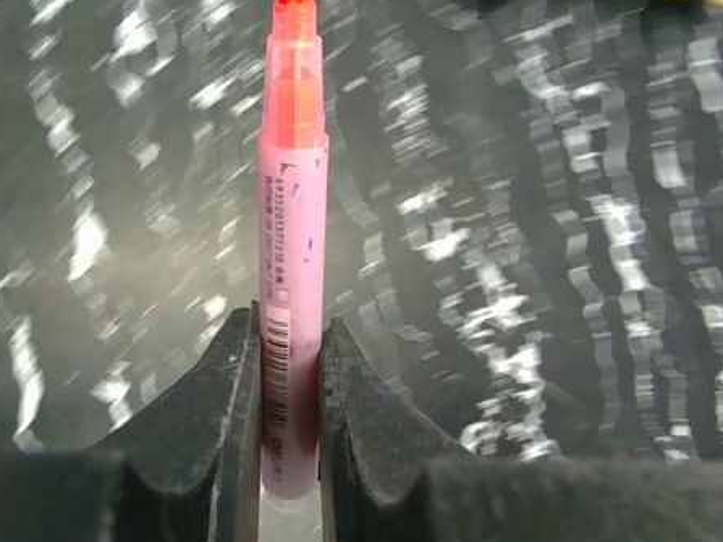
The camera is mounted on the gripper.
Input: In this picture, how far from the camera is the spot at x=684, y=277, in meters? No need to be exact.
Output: Roughly 0.48 meters.
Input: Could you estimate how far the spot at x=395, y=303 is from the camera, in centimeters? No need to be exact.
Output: That's 39 centimeters.
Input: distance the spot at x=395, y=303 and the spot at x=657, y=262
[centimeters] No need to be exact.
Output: 19 centimeters or so.
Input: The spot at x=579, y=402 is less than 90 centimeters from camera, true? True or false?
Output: True.
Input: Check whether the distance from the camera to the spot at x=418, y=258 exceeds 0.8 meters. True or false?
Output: False.
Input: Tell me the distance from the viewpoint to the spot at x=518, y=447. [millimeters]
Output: About 409 millimeters.
